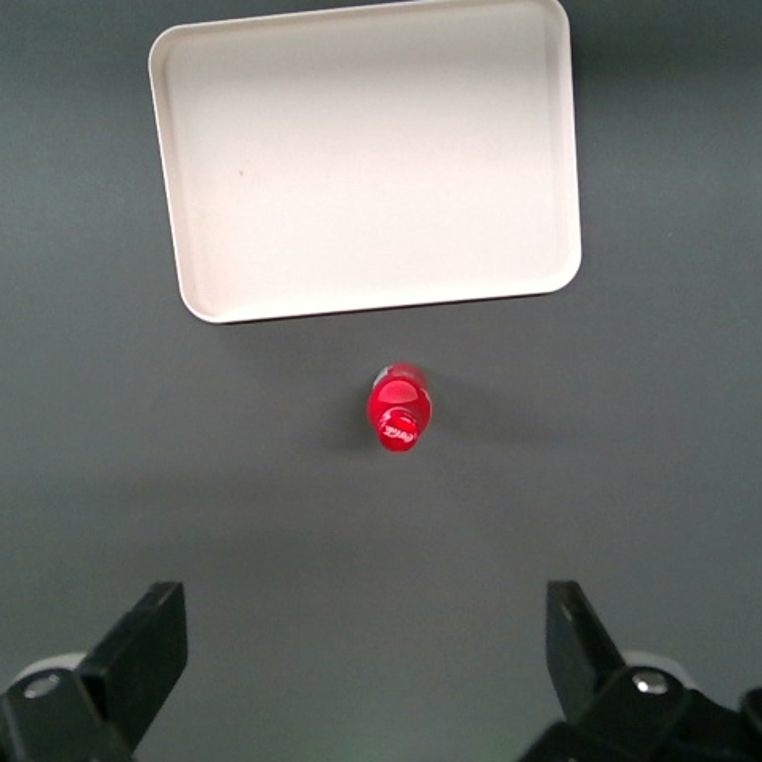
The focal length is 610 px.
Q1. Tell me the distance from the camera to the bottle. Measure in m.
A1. Roughly 0.458 m

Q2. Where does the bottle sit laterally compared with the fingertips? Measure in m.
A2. Right by 0.009 m

